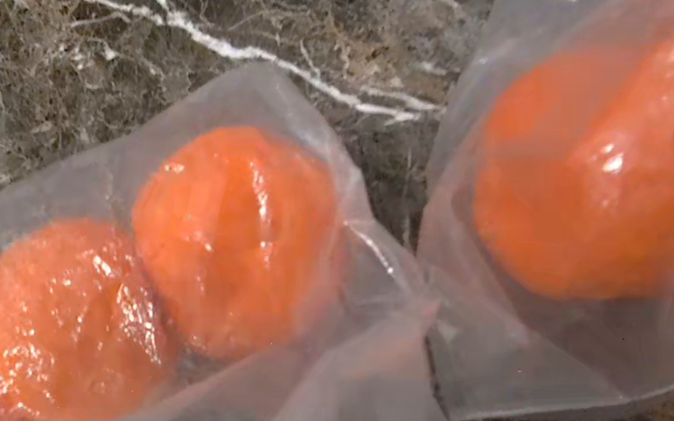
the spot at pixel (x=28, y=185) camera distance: 0.257 metres
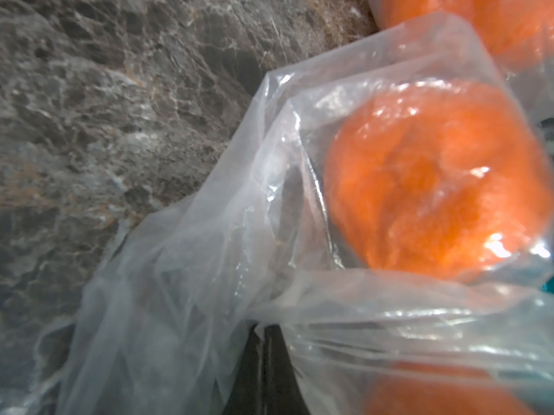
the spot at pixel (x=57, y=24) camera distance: 0.074 metres
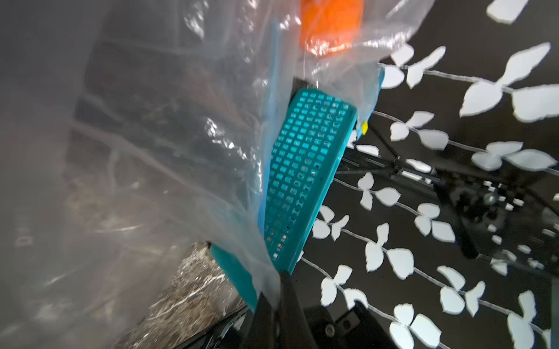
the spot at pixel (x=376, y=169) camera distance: 0.607 metres
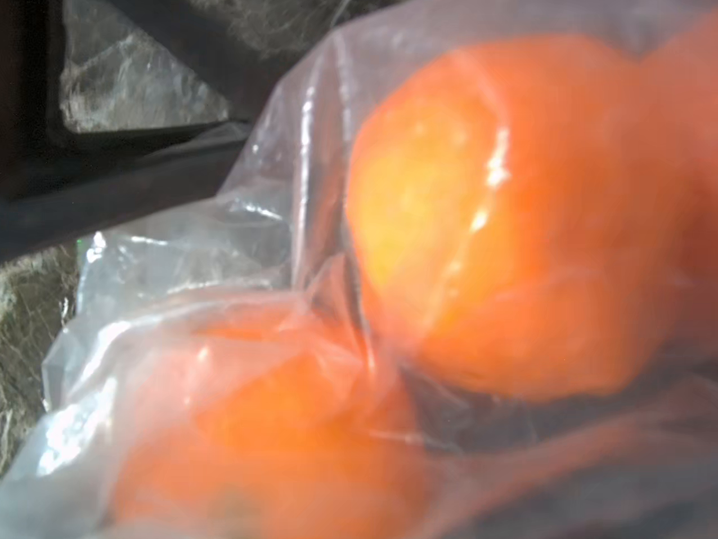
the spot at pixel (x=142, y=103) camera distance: 0.163 metres
